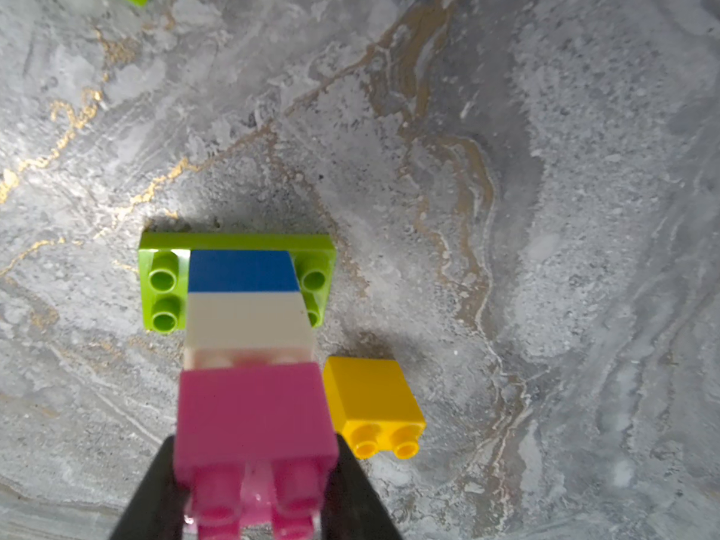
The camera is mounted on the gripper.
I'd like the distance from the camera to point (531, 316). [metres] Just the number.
0.178
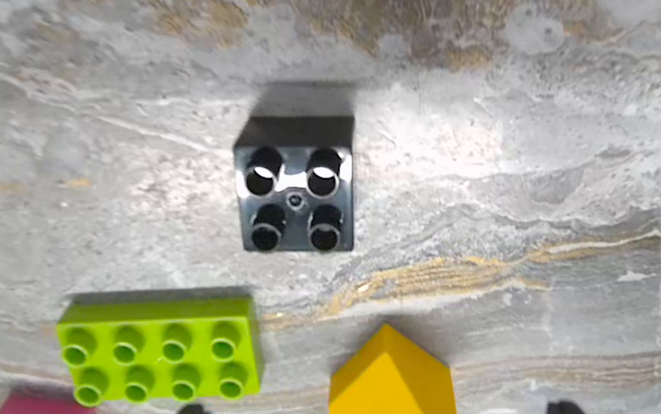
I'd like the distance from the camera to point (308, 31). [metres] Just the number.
0.144
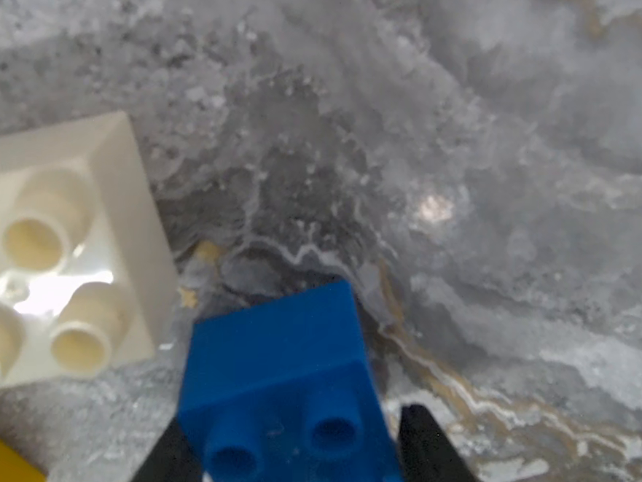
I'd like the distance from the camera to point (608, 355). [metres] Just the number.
0.111
